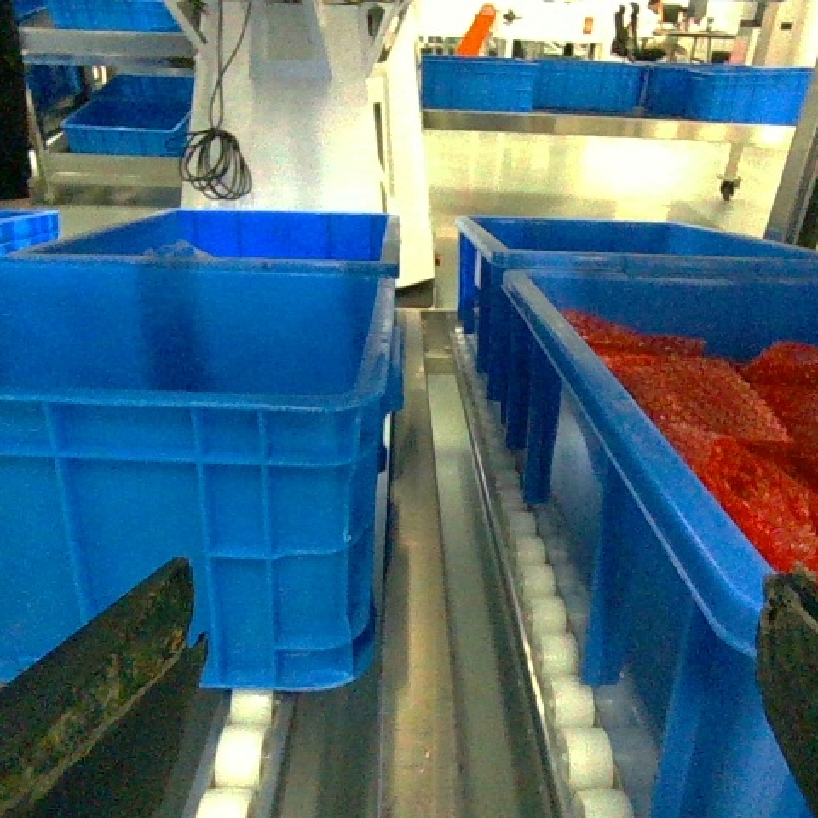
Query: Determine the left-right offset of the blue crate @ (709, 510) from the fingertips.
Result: 85 millimetres right
